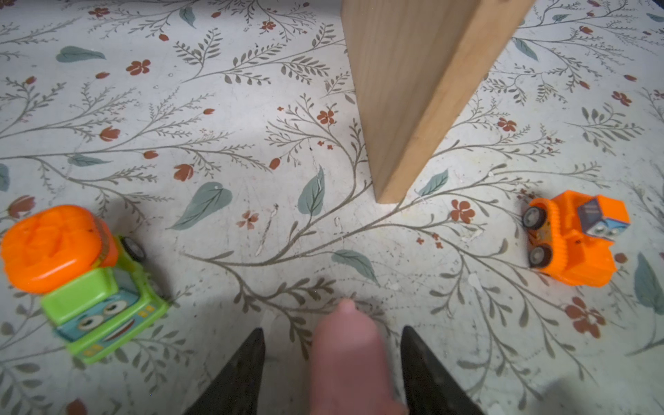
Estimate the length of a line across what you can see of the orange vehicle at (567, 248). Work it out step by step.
Actual size ≈ 4.4 cm
Edges: (559, 280), (583, 194)
Apparent size = sqrt((583 - 559)^2 + (280 - 194)^2) = 89 px
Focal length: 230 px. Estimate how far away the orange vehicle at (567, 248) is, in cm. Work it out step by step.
Depth = focal length * actual size / apparent size = 230 * 4.4 / 89 = 11.4 cm
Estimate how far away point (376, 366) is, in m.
0.08
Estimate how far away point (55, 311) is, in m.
0.08
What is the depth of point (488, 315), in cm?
11.7
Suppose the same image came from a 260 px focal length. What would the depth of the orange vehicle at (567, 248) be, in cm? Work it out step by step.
Depth = focal length * actual size / apparent size = 260 * 4.4 / 89 = 12.9 cm
